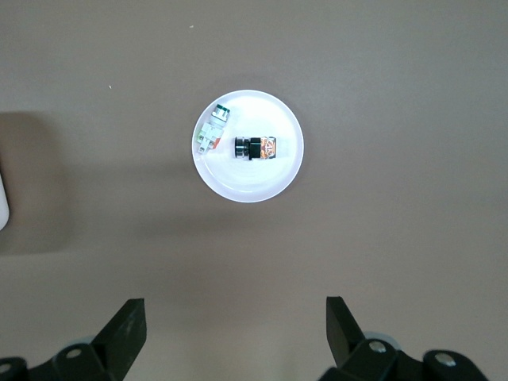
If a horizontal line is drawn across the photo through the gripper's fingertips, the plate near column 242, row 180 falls above it.
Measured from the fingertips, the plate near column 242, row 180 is 0.377 metres away.
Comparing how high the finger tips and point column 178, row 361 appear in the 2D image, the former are higher.
